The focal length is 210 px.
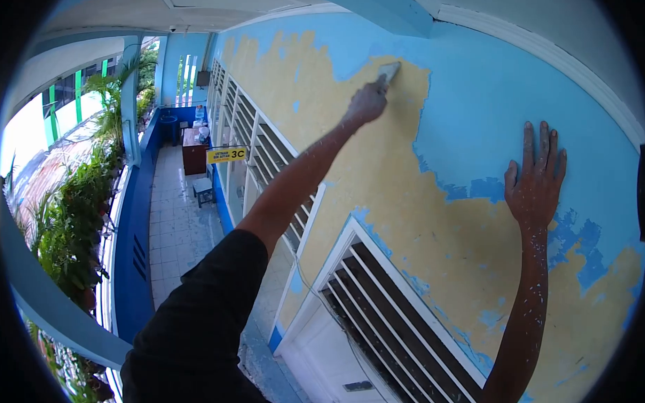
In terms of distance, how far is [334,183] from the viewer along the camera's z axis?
72.3cm

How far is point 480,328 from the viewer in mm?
327

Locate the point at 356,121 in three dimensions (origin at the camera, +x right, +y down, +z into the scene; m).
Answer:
(0.063, -0.150, 0.378)

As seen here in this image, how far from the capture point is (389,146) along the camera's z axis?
1.667 ft

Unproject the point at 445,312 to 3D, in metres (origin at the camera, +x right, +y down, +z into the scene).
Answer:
(0.298, 0.277, 0.408)

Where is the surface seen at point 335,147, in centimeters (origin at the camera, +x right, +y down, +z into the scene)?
(2.3, -9.6, 37.3)

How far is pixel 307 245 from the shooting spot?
0.946 m

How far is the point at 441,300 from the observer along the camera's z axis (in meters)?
0.421

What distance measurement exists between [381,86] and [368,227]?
1.268 feet

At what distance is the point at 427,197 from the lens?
1.444 feet

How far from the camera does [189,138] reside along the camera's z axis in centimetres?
468.3

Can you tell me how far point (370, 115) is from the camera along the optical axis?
0.399m

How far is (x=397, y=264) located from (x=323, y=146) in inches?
14.82

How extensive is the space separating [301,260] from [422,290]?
2.152 feet

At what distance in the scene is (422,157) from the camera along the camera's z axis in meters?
0.439

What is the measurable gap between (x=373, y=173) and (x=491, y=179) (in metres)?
0.316
